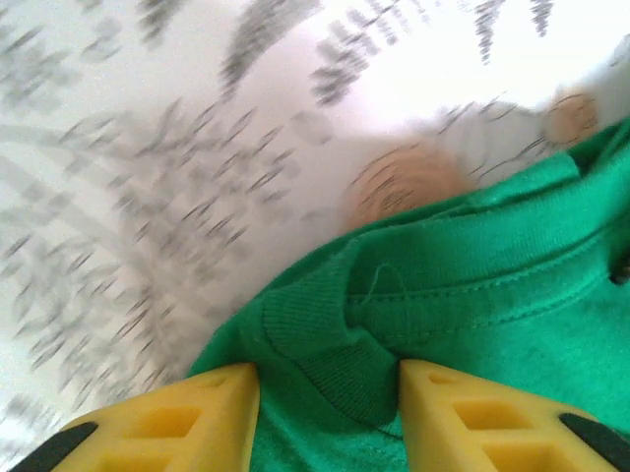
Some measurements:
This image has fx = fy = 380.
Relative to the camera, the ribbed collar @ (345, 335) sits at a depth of 3.4 inches.
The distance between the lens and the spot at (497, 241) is 3.7 inches.
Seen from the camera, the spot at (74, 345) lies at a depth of 3.3 inches.
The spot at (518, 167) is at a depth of 4.2 inches.
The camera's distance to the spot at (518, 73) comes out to 4.0 inches.
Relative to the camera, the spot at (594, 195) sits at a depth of 3.8 inches.
